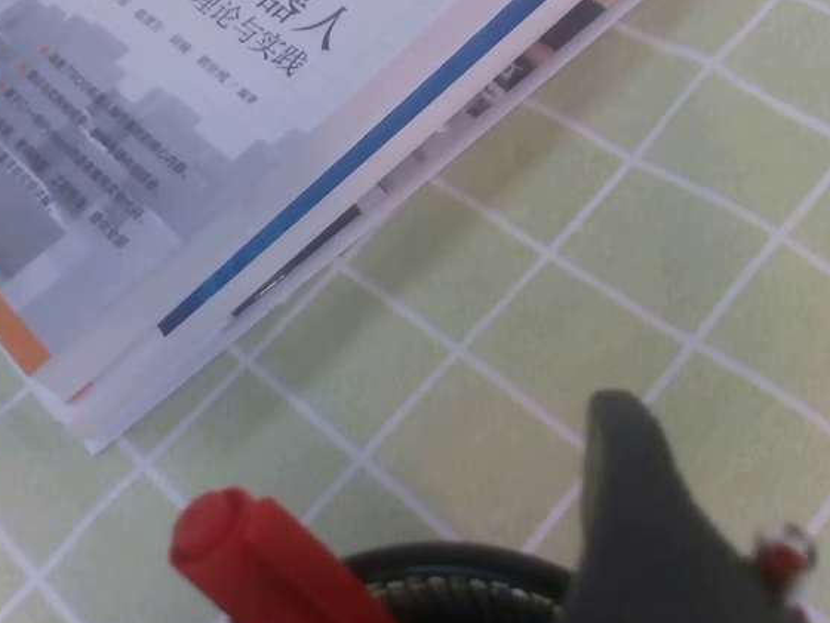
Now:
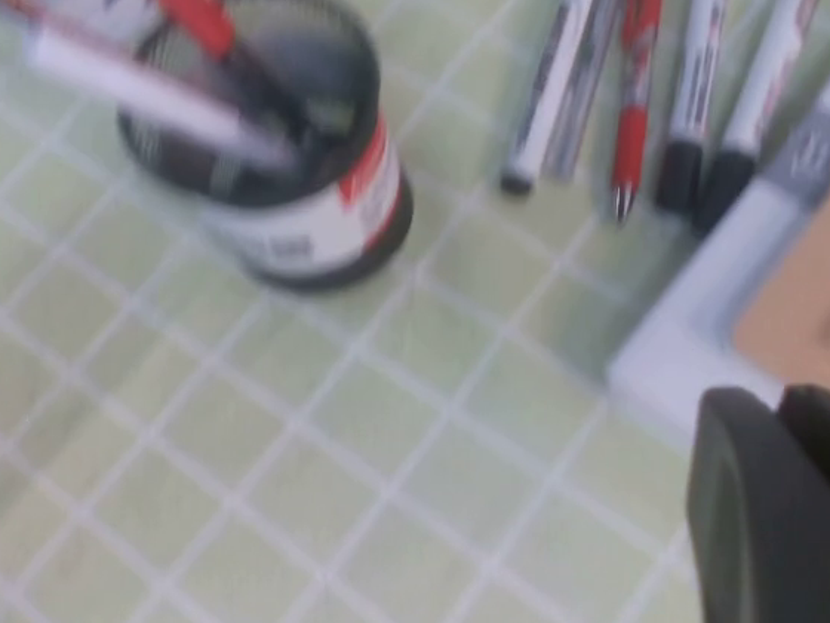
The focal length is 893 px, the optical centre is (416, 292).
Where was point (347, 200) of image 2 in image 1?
out of view
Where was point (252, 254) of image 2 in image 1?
out of view
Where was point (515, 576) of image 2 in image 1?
out of view
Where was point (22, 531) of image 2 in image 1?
out of view
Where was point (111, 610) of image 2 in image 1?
out of view
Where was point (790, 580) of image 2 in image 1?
on the gripper
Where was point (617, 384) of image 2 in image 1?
out of view
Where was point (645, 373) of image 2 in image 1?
out of view
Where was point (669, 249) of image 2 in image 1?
out of view
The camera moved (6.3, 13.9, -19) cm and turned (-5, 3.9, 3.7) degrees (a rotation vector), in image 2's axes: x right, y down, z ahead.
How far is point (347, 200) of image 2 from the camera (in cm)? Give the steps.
In image 1: out of view, so can't triangulate
Depth by eye ~ 31.1 cm
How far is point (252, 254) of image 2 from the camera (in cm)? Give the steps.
In image 1: out of view, so can't triangulate
Depth by eye ~ 33.4 cm
